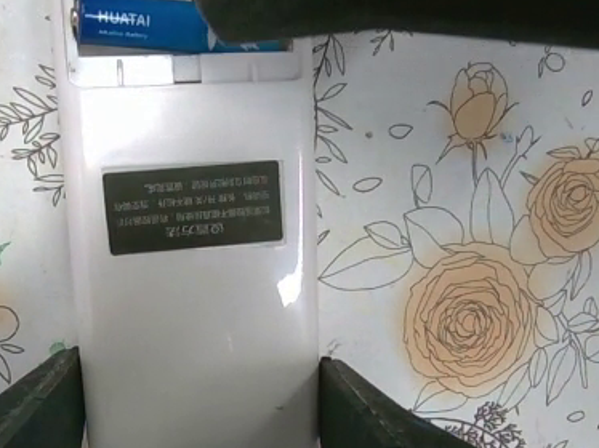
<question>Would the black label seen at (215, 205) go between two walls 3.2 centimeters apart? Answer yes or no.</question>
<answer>yes</answer>
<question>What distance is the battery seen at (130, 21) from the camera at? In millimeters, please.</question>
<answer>125 millimeters</answer>
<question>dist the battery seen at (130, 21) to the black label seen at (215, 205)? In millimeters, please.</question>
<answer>40 millimeters</answer>
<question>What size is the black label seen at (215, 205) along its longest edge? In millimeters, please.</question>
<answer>37 millimeters</answer>
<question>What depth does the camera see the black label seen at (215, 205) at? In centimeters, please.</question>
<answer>13.2 centimeters</answer>
